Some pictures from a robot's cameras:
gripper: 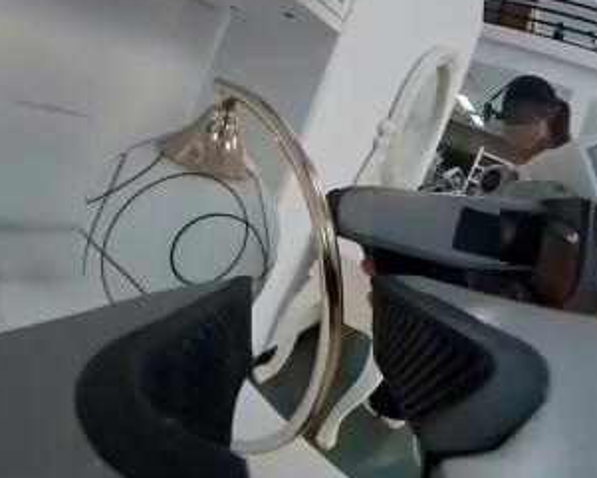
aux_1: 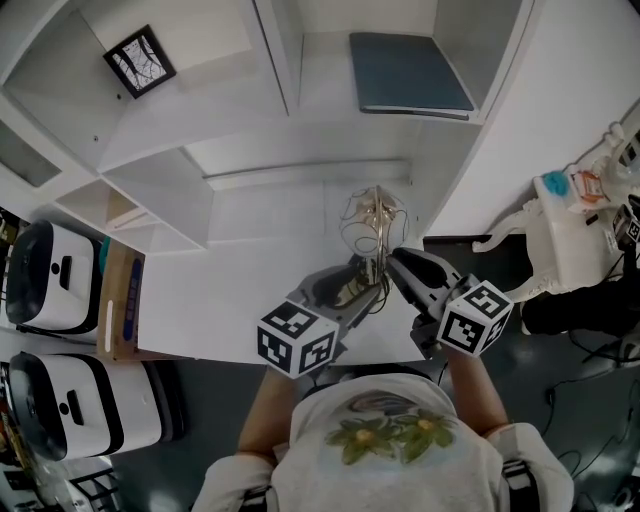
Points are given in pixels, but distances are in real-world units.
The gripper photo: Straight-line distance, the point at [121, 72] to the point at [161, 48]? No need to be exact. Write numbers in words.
Seven centimetres
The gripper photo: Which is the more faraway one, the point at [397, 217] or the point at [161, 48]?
The point at [161, 48]
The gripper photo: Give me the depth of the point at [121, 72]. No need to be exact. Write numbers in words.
Thirty-six centimetres
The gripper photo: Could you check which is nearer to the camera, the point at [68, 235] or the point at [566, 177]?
The point at [566, 177]
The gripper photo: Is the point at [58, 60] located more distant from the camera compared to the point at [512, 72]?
No
